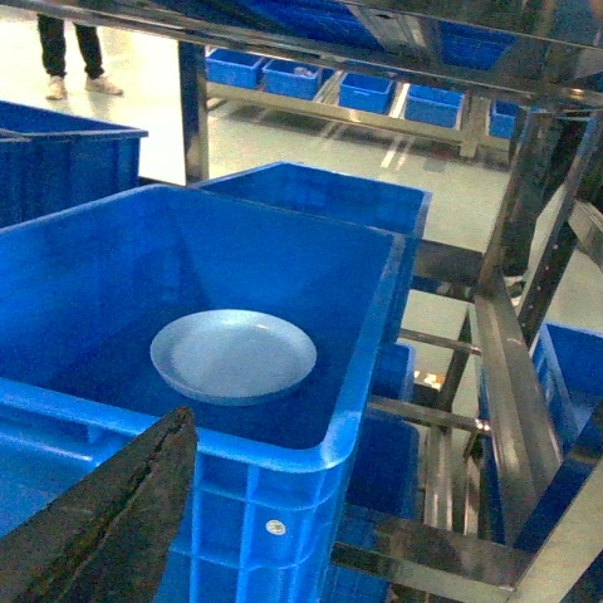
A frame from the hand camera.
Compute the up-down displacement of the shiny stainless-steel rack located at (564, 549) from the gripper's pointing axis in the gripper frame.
242mm down
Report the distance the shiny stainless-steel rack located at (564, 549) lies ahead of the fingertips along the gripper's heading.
roughly 140mm
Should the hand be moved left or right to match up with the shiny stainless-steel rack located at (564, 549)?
right
